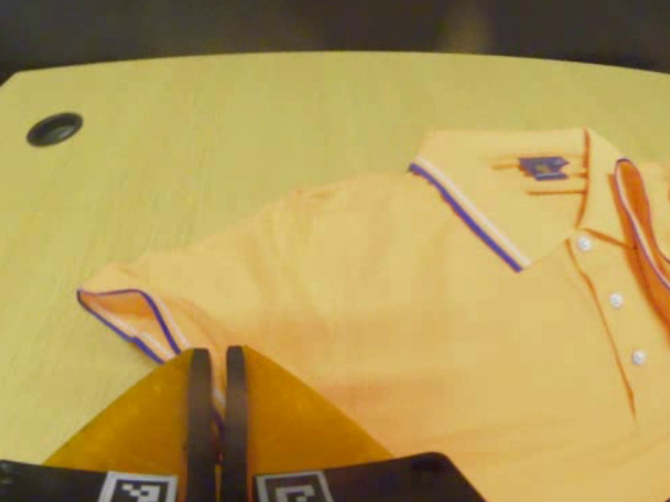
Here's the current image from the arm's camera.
Q: Depth to the collar near column 473, row 211, please. Answer in mm. Tell me briefly.
A: Somewhere near 281 millimetres.
Q: Range to the spot at column 61, row 377 (mm)? Answer in a sentence.
A: It's 188 millimetres away.
Q: Distance from the spot at column 505, row 64 to the collar near column 473, row 211 (mm)? Answer in a sentence.
A: I'd say 282 millimetres.
Q: Is the spot at column 44, row 119 or the spot at column 407, row 384 the nearer one? Answer in a sentence.
A: The spot at column 407, row 384 sits closer.
